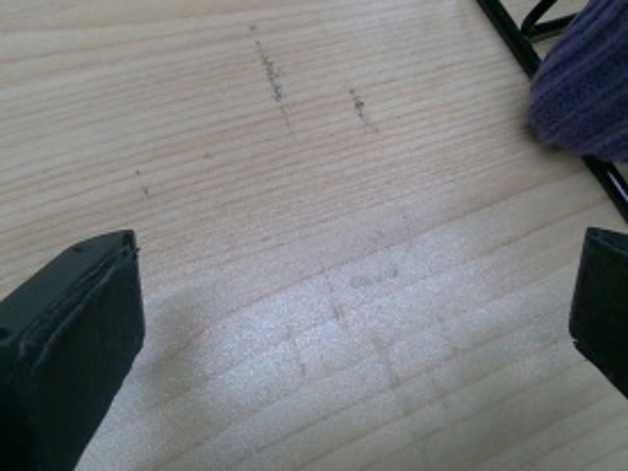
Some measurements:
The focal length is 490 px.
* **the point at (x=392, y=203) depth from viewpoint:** 131 mm
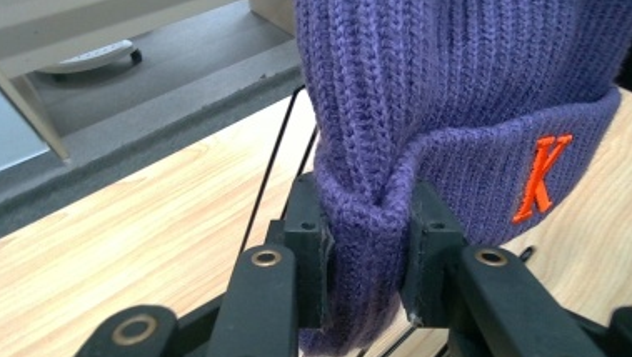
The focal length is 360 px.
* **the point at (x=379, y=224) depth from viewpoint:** 76 mm
